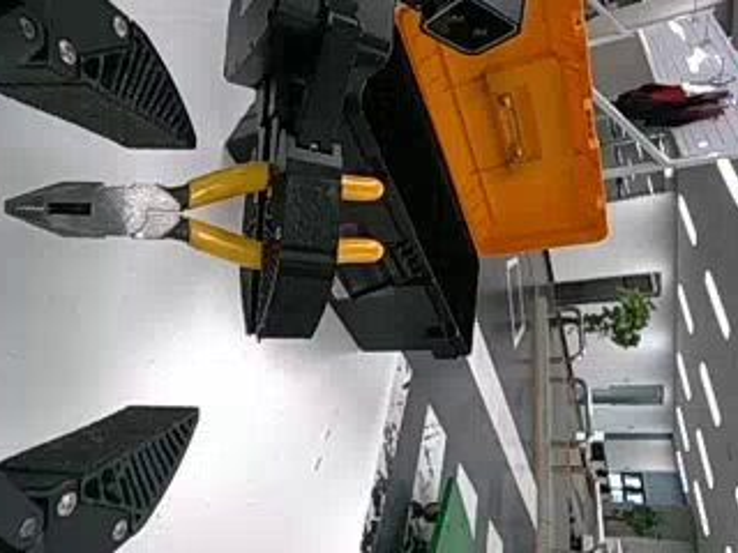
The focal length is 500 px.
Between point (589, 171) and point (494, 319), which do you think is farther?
point (494, 319)

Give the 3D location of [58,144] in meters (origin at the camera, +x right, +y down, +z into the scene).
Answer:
(-0.198, -0.085, 0.320)

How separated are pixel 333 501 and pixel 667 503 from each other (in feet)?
40.415

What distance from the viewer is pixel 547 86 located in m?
0.561

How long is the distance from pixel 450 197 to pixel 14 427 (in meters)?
0.513

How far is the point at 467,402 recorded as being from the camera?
12.668ft

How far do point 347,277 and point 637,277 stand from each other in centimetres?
1033.8

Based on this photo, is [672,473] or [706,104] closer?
[706,104]

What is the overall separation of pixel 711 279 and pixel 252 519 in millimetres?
8915

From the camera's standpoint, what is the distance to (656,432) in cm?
1001.1

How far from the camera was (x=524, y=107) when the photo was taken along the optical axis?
23.15 inches

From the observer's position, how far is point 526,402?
21.047ft

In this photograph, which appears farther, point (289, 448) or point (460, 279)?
point (460, 279)

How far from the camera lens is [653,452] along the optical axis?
1015.4cm

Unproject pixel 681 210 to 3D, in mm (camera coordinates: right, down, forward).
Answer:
(5633, -1188, 8901)

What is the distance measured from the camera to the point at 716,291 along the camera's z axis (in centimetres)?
732.4

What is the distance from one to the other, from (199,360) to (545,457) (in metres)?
7.175

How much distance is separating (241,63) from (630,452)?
12.117 metres

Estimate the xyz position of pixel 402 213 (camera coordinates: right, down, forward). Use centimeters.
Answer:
(3.1, -5.9, 46.4)

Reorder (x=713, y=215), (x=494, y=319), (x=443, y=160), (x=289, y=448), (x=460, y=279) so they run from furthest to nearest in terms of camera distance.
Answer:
1. (x=713, y=215)
2. (x=494, y=319)
3. (x=460, y=279)
4. (x=443, y=160)
5. (x=289, y=448)

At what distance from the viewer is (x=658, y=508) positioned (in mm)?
10314

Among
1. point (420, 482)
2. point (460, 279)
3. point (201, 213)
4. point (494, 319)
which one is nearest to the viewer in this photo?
point (201, 213)

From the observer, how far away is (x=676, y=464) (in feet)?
32.785
